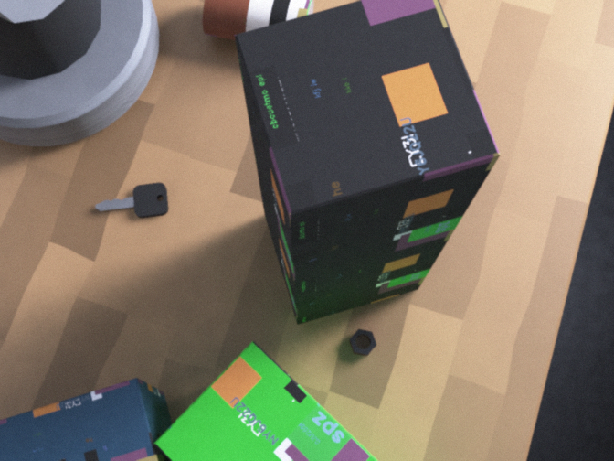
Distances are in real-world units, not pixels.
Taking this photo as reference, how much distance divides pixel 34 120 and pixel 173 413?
7.08 inches

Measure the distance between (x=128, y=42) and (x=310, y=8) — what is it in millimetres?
107

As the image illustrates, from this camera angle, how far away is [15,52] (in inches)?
16.76

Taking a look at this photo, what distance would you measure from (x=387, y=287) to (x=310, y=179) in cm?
17.5

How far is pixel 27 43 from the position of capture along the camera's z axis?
1.382 ft

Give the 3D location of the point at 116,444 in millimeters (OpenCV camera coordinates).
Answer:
(-85, 96, 361)

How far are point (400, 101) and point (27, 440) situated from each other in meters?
0.23

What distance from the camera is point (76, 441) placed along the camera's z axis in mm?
361

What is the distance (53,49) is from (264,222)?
15.0 cm

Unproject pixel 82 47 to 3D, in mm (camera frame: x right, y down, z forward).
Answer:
(-126, -103, 453)

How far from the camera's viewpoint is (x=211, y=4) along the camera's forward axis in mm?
472

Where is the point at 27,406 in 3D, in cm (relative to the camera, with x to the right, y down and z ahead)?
(-15.2, 9.6, 43.8)

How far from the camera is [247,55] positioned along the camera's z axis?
27.2 centimetres

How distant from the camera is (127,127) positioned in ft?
1.59

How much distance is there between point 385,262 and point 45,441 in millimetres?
172

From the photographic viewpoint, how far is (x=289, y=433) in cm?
36.1

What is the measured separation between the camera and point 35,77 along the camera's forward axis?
1.489 ft

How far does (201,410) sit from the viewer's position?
1.192 feet
